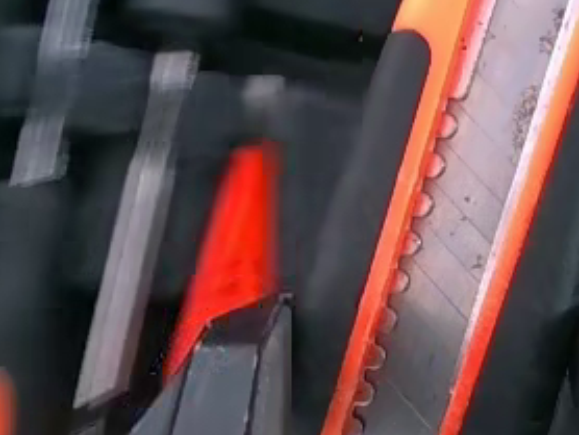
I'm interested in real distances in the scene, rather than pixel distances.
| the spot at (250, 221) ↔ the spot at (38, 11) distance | 0.064 m |
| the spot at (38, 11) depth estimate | 0.182 m |
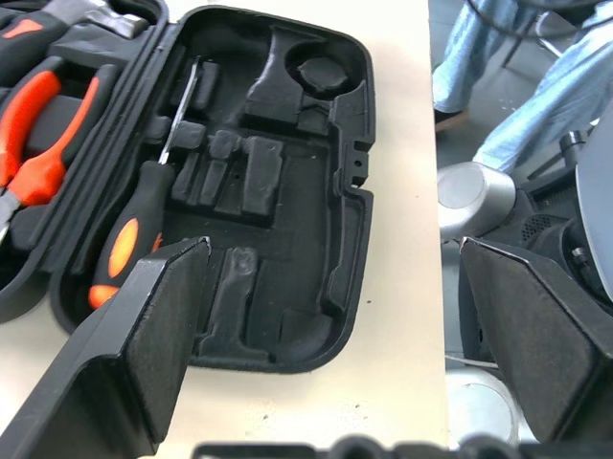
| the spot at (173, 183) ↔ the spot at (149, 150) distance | 0.028 m |
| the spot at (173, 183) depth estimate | 0.207 m |
